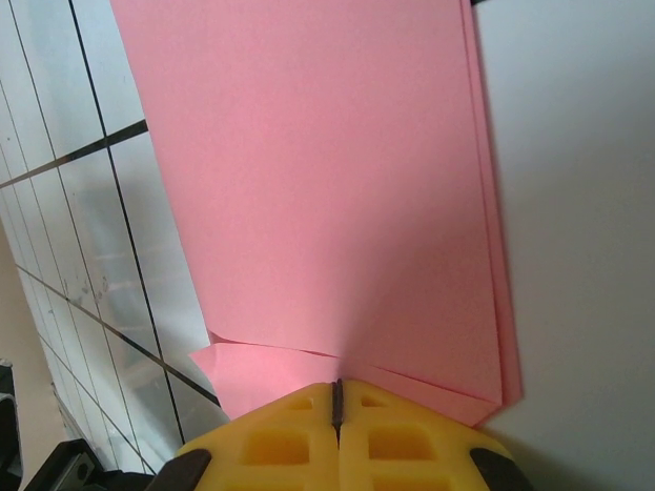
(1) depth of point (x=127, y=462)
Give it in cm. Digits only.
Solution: 33.0
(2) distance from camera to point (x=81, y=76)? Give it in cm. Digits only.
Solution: 17.1
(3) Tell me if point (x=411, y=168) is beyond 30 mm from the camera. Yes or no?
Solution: yes
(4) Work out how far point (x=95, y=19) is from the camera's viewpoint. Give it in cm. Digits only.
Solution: 14.5
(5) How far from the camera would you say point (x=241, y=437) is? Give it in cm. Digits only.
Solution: 6.7
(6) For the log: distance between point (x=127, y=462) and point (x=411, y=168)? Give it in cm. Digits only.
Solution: 36.7
